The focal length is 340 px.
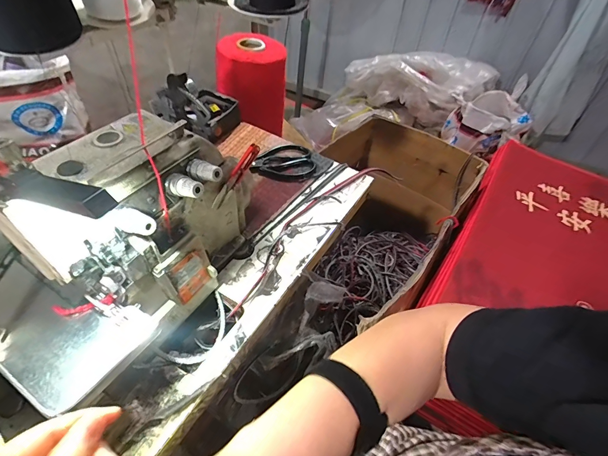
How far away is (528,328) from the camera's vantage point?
25.5 cm

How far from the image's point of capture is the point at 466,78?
149.7 centimetres

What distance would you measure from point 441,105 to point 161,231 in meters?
1.59

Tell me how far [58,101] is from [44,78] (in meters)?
0.07

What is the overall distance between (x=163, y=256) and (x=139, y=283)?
0.130 ft

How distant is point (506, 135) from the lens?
1.45 meters

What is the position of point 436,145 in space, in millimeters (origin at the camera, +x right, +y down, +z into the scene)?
(414, -259, 1051)

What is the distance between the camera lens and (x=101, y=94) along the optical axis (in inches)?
54.37

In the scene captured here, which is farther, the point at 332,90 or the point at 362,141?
the point at 332,90

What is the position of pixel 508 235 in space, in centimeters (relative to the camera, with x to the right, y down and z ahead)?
(52.4, 2.0, 86.2)

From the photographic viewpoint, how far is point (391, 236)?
3.788 ft

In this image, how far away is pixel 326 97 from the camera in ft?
7.91

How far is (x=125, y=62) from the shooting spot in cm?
138.6

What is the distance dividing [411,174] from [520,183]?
322mm

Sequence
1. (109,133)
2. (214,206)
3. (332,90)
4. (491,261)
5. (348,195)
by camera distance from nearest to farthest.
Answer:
(109,133)
(214,206)
(348,195)
(491,261)
(332,90)

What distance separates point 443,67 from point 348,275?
1.22 meters

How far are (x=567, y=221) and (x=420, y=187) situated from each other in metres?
0.42

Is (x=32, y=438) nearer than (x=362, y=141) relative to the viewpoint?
Yes

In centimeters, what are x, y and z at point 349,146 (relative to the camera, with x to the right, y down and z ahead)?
(16.0, -28.8, 119.0)

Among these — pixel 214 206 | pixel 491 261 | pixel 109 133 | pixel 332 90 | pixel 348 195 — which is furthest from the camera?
pixel 332 90

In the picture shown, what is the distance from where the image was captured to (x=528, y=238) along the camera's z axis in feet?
2.85

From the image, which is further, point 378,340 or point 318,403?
point 378,340

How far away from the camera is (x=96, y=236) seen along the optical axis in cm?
32.4
